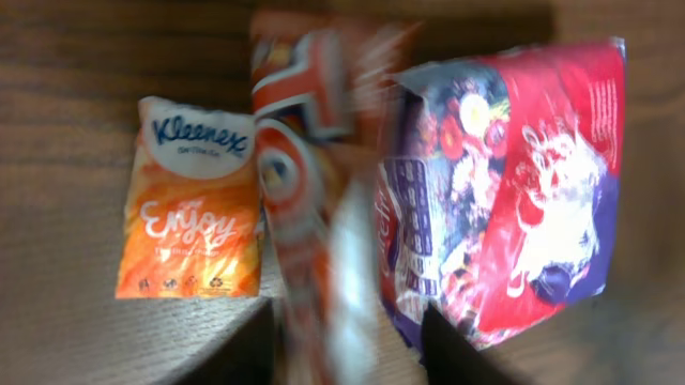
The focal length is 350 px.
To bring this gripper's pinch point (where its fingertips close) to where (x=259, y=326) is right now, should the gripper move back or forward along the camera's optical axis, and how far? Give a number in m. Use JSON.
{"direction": "back", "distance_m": 0.019}

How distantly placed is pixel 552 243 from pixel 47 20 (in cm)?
21.2

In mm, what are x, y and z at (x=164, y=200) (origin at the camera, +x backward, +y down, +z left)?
(-119, 3, 63)

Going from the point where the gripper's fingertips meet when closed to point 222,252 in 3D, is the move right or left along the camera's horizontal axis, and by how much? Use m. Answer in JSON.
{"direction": "left", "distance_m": 0.045}

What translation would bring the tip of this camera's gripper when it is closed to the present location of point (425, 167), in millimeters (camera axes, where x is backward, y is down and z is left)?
(-25, -43, -28)

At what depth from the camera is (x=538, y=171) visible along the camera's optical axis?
0.13m

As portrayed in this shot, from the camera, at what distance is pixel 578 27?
0.21 meters

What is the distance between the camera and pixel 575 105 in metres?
0.14

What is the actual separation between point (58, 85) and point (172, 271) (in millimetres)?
81

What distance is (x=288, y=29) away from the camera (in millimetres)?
149

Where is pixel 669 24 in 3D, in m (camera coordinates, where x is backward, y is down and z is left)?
(-0.234, -0.115, -0.219)

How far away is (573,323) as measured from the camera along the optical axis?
10.71 inches

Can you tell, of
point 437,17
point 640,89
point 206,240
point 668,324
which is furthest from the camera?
point 668,324

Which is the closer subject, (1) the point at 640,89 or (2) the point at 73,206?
(2) the point at 73,206

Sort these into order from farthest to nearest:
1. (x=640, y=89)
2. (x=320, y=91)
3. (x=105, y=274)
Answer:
(x=640, y=89)
(x=105, y=274)
(x=320, y=91)

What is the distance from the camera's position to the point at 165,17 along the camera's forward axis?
0.13 m

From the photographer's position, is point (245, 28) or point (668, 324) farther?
point (668, 324)

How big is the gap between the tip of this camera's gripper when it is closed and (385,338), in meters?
0.13

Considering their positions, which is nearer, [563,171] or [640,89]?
[563,171]

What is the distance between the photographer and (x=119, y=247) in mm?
147

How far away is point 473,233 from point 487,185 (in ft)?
0.06

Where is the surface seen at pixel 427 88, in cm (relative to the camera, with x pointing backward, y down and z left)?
(-11.7, -3.5, -2.8)

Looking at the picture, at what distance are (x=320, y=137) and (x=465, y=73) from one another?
0.206ft

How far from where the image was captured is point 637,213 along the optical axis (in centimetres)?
27.0

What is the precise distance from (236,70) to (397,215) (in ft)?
0.30

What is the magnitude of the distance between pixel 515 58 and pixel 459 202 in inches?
2.47

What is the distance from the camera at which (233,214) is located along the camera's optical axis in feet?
0.42
